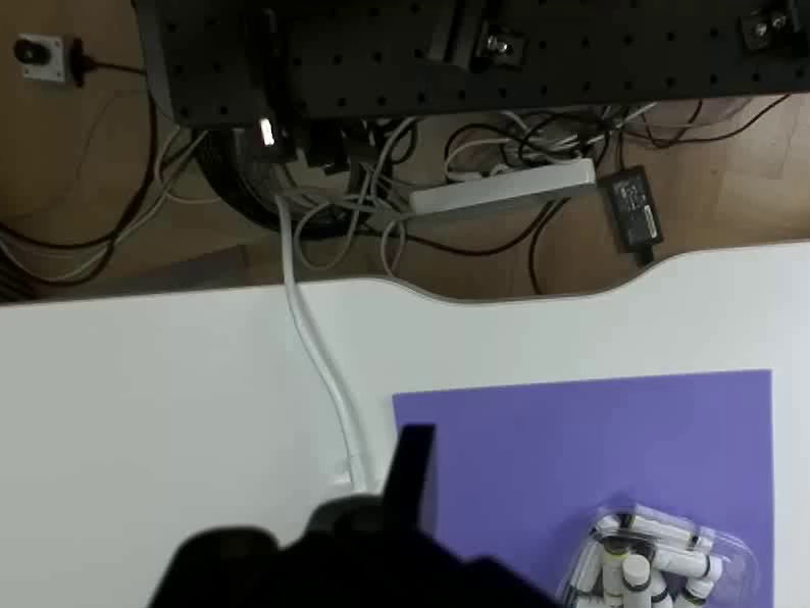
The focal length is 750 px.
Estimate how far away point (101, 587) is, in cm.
73.5
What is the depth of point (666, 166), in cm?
130.5
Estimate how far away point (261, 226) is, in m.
1.374
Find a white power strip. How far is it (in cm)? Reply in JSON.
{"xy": [563, 180], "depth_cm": 123.3}
